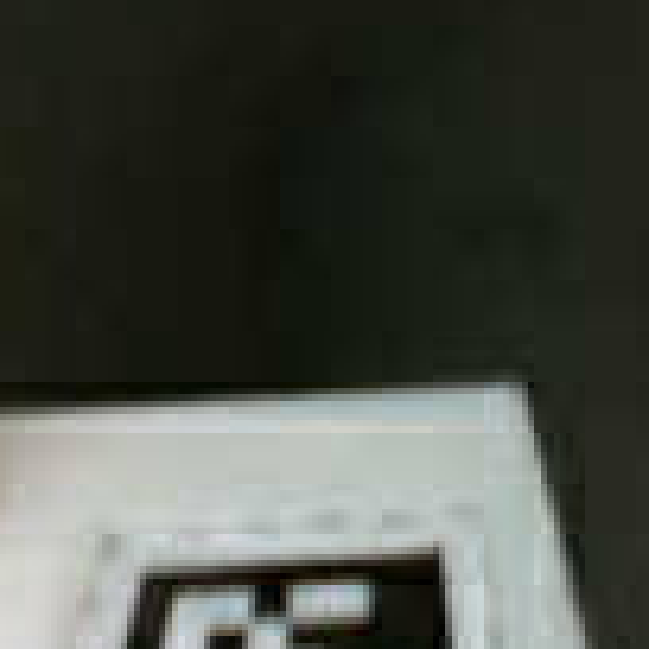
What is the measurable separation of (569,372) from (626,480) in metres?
0.012

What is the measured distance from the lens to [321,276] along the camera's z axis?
0.426 feet

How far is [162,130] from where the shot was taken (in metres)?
0.127

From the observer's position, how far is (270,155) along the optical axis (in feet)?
0.418

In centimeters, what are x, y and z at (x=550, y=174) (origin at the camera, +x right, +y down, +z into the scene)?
(2.9, -1.1, 12.6)

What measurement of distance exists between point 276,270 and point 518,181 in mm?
32

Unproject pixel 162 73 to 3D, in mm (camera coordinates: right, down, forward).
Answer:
(-20, -17, 126)

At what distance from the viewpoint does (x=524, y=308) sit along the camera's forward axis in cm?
13.0

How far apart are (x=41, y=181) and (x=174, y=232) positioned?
17 mm

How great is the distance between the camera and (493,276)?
0.129 meters

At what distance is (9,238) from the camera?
0.131 metres

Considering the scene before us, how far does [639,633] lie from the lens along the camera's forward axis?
0.137m

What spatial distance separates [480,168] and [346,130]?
17 mm

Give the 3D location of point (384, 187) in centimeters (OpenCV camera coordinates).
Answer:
(0.8, -1.0, 12.8)

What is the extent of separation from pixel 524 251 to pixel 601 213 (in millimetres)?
10

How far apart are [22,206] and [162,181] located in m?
0.018

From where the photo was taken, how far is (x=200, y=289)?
131mm

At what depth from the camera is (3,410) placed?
13.5 cm
